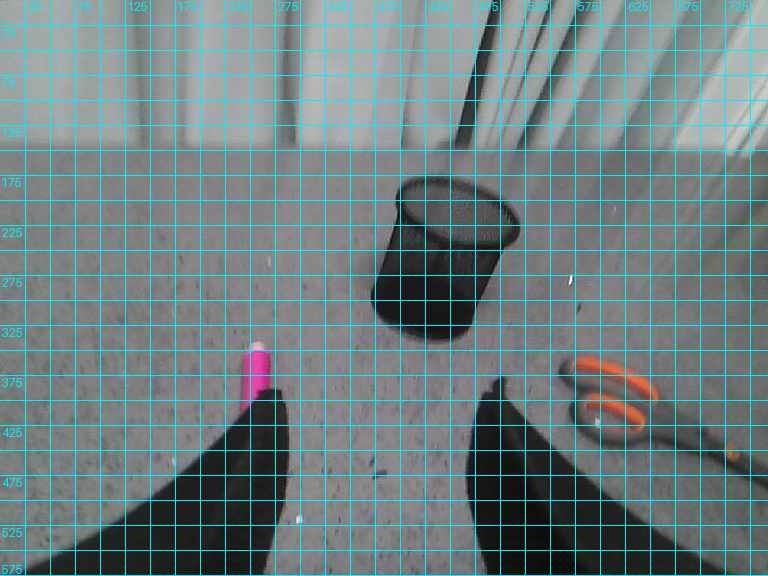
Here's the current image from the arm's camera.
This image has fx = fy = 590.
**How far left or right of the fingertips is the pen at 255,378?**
left 7.4 centimetres

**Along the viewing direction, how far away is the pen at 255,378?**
35.3 centimetres

